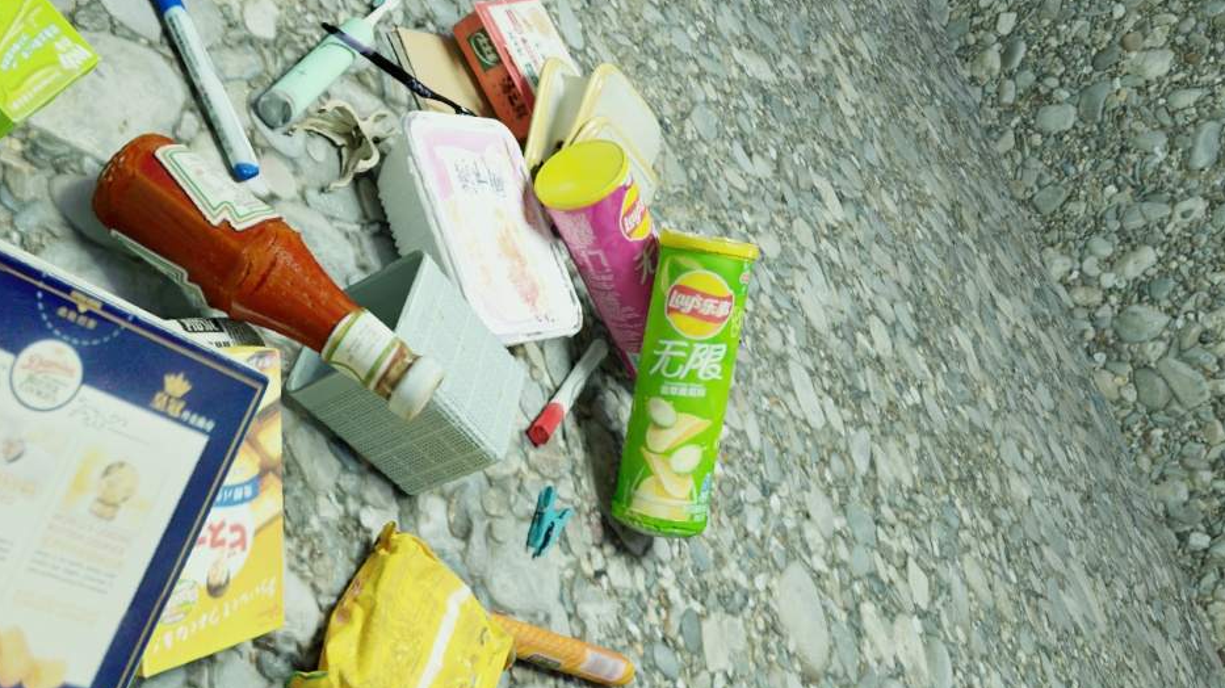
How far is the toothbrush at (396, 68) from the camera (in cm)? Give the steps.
Opposite edges: (321, 22), (471, 116)
Physical size parallel to the image plane ≈ 13.2 cm
Size in the image = √((471 - 321)² + (116 - 22)²) = 177 px
Focal length ≈ 1200 px
Distance from the camera = focal length · physical size / size in the image = 1200 · 13.2 / 177 = 89.5 cm
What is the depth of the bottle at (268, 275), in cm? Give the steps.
Opposite edges: (110, 160), (431, 400)
Physical size parallel to the image plane ≈ 21.1 cm
Size in the image = √((431 - 110)² + (400 - 160)²) = 401 px
Distance from the camera = focal length · physical size / size in the image = 1200 · 21.1 / 401 = 63.1 cm
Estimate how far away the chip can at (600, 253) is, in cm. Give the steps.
Opposite edges: (540, 166), (639, 358)
Physical size parallel to the image plane ≈ 16.8 cm
Size in the image = √((639 - 540)² + (358 - 166)²) = 216 px
Distance from the camera = focal length · physical size / size in the image = 1200 · 16.8 / 216 = 93.3 cm
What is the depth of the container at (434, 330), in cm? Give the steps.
Opposite edges: (345, 293), (514, 435)
Physical size parallel to the image plane ≈ 13.2 cm
Size in the image = √((514 - 345)² + (435 - 293)²) = 221 px
Distance from the camera = focal length · physical size / size in the image = 1200 · 13.2 / 221 = 71.7 cm
